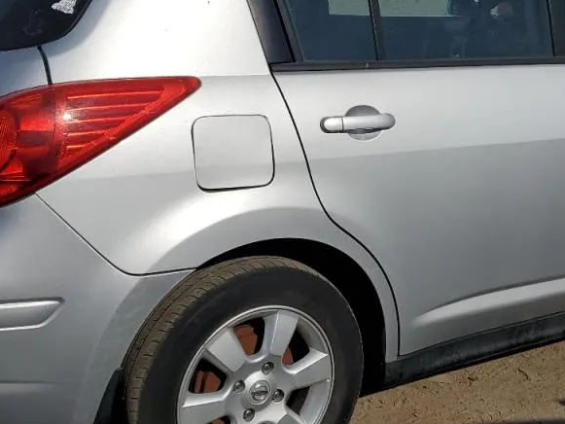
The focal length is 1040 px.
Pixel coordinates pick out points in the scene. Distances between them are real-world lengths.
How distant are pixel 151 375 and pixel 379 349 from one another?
77 cm

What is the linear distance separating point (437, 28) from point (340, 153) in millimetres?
616

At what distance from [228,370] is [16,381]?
0.53 m

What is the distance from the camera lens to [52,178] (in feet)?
8.04

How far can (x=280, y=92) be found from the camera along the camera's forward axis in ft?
8.88

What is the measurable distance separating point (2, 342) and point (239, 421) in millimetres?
680

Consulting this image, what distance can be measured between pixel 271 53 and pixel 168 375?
2.86ft

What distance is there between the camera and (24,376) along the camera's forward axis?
2.52 meters

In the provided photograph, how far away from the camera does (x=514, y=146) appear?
3077mm

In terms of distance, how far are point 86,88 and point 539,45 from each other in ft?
4.95

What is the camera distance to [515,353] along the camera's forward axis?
11.7 ft

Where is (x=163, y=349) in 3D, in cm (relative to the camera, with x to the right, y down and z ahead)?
(-29, 34, 260)

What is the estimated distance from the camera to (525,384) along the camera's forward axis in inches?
146

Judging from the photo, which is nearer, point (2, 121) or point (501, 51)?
point (2, 121)

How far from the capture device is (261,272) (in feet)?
8.83

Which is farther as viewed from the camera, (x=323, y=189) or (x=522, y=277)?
(x=522, y=277)

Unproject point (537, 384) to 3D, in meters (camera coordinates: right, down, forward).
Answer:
(0.91, 0.62, 3.69)

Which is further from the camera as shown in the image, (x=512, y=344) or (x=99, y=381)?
(x=512, y=344)

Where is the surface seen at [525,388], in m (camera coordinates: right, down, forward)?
(0.87, 0.63, 3.66)

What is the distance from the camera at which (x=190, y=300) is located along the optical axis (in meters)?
2.61

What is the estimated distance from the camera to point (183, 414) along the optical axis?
8.84ft
